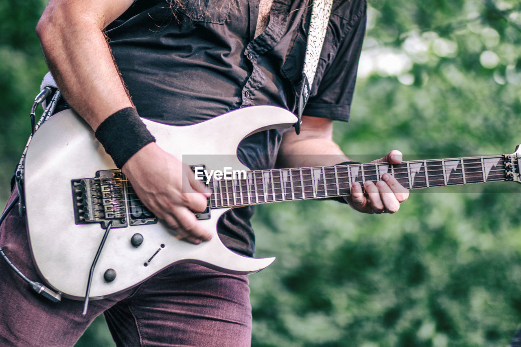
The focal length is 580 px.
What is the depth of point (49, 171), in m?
0.849
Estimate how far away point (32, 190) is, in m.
0.837
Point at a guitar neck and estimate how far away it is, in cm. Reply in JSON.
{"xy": [355, 173], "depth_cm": 102.4}
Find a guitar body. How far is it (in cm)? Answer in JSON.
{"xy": [118, 254], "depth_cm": 86.8}
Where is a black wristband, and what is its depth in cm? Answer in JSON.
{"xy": [123, 135], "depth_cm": 83.3}
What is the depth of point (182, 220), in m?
0.862
